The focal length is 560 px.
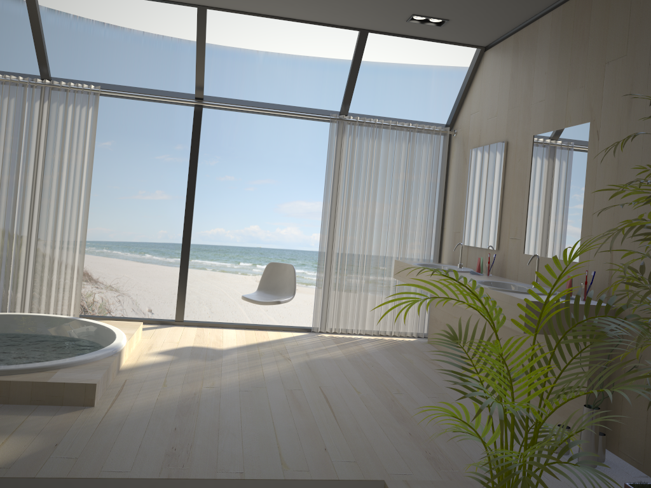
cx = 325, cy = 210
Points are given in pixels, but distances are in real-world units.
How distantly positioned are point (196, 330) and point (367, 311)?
5.30 ft

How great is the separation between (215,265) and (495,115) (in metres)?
11.8

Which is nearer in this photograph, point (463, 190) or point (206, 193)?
point (463, 190)

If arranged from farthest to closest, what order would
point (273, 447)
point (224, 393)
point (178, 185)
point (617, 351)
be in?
point (178, 185) → point (224, 393) → point (617, 351) → point (273, 447)

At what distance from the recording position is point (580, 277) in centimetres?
340

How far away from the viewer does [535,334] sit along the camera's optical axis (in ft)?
5.63

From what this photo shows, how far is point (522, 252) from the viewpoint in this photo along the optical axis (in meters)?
4.10

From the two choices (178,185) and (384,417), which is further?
(178,185)

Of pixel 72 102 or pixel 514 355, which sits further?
pixel 72 102

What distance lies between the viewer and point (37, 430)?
2660 mm

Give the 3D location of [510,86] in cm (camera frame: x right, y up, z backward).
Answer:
(148, 99, -451)

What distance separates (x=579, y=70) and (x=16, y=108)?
14.7 feet

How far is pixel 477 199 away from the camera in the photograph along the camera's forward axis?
4876mm

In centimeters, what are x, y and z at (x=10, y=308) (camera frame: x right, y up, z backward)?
(-274, -85, -489)

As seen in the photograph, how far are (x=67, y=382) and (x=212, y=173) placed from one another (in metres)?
12.6

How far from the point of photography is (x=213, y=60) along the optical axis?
15.3 m

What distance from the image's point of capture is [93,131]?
16.4ft

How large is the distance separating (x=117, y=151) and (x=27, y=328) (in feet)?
35.6

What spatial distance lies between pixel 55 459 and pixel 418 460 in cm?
162

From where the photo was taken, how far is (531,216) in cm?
403

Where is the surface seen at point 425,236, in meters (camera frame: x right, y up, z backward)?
(0.97, -0.25, -5.47)

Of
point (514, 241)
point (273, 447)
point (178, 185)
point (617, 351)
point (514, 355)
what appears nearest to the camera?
point (273, 447)

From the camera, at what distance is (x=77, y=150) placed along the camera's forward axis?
16.2 ft
